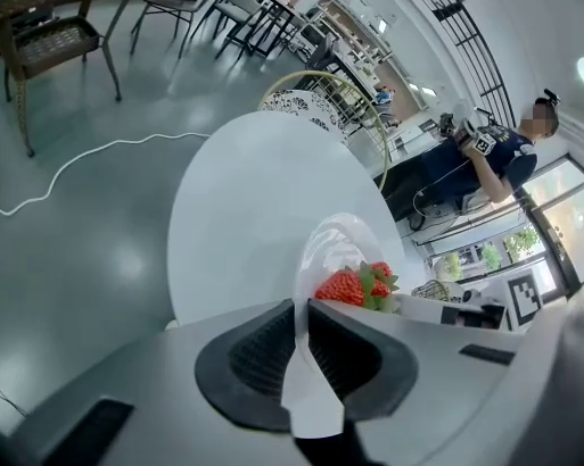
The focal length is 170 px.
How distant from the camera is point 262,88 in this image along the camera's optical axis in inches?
54.10

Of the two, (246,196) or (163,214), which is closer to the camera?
(246,196)

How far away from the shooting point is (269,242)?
0.153 metres

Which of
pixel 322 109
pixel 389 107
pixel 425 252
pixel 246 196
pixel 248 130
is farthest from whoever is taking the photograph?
pixel 425 252

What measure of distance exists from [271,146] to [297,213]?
0.295ft

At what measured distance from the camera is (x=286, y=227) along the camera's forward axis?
17.4cm

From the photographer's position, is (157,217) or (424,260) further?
(424,260)

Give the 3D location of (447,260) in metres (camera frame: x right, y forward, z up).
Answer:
(3.773, 3.305, -0.762)

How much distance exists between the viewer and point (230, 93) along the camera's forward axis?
108.1cm

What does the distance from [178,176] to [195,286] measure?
828 millimetres

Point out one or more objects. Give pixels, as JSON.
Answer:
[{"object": "strawberries", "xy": [359, 284]}]

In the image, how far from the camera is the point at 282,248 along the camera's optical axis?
16.3cm

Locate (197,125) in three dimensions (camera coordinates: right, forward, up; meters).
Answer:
(-0.564, 0.836, 0.618)

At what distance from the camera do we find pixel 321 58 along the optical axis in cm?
111.9

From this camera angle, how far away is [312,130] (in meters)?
0.281

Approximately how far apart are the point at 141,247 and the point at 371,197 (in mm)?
797

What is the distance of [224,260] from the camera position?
0.121m

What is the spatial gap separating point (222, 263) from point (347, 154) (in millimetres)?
357
